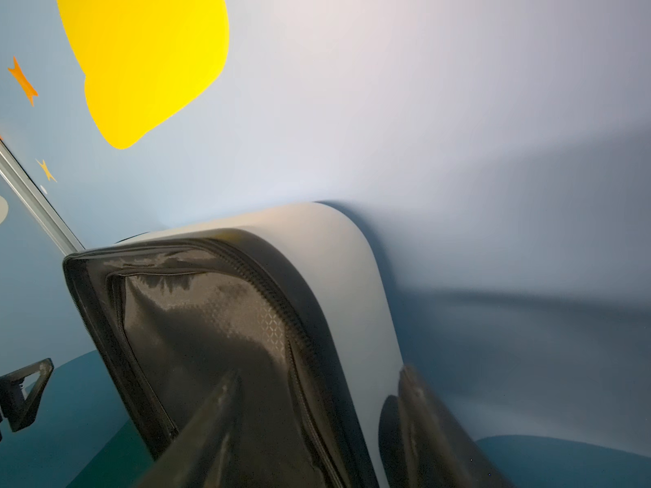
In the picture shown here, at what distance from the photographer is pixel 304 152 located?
18.7 centimetres

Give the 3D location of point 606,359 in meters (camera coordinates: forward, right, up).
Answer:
(0.162, 0.156, -0.060)

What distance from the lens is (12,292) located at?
0.564 meters

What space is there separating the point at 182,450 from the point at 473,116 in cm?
15.7

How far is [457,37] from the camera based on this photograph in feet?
0.375

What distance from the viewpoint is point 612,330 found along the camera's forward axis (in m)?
0.152

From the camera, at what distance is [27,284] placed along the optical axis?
0.581 metres

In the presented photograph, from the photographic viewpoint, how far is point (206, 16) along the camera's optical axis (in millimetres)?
164

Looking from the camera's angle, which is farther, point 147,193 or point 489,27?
point 147,193

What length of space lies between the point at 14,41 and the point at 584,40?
55.7cm

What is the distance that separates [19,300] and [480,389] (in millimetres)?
859

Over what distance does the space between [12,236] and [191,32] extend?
2.380ft

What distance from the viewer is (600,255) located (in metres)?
0.136

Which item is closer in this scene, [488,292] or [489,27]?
[489,27]

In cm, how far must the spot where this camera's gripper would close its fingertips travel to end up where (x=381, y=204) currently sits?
11.7

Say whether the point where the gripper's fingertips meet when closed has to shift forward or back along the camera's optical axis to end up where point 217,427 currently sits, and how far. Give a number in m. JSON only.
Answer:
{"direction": "back", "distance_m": 0.024}

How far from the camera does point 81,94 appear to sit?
11.63 inches

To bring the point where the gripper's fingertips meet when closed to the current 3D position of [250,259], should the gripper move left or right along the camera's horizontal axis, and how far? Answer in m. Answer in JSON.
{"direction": "left", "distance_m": 0.028}

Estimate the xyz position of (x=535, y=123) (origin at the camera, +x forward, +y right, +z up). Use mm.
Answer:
(120, 91, 49)

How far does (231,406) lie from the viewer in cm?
8.3

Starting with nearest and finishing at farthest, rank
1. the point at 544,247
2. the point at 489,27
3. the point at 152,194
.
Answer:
the point at 489,27, the point at 544,247, the point at 152,194

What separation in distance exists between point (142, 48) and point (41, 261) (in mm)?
667

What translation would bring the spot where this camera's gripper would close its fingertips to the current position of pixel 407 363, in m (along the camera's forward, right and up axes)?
(0.159, 0.079, -0.054)

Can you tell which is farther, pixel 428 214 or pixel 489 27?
pixel 428 214

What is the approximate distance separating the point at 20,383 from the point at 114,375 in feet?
0.433

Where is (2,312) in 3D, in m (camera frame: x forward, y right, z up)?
(0.552, -0.680, -0.134)

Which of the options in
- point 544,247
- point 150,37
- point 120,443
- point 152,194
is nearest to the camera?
point 544,247
